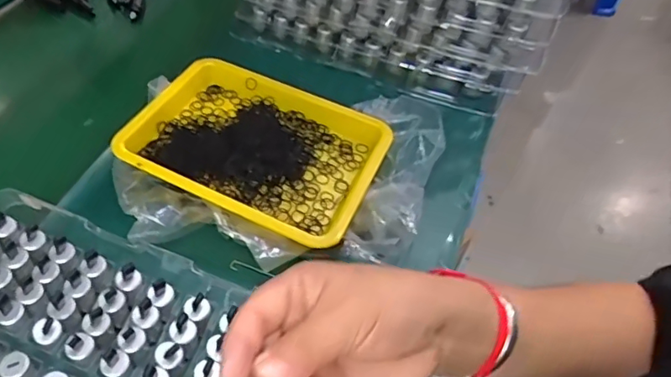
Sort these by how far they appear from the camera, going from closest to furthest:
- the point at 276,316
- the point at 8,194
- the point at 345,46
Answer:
1. the point at 276,316
2. the point at 8,194
3. the point at 345,46

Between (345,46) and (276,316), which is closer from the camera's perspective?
(276,316)

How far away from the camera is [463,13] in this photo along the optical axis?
0.569 meters

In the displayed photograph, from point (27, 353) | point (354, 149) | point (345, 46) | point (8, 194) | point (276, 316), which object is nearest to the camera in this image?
point (276, 316)

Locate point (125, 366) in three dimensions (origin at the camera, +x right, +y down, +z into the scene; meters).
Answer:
(-0.144, 0.122, 0.341)

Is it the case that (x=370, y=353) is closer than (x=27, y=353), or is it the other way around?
(x=370, y=353)

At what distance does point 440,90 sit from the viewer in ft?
2.010

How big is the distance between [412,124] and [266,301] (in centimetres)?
31.7

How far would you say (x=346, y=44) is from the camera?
62.5 centimetres

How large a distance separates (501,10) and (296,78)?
0.234 m

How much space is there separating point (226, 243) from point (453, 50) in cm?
31.2

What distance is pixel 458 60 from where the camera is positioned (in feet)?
1.924

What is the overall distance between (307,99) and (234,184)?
0.129 metres

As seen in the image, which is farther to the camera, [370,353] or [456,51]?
[456,51]

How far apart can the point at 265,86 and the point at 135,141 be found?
0.488ft

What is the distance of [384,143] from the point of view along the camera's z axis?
0.530 metres

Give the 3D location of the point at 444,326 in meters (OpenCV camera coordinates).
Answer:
(0.053, 0.069, 0.280)

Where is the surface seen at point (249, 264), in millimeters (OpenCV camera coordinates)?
(-73, 63, 435)

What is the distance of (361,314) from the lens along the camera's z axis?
254 mm

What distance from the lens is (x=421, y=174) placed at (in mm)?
507

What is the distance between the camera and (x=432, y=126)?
53.2cm

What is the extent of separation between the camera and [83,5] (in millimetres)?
675

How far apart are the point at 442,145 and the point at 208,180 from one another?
0.718 feet
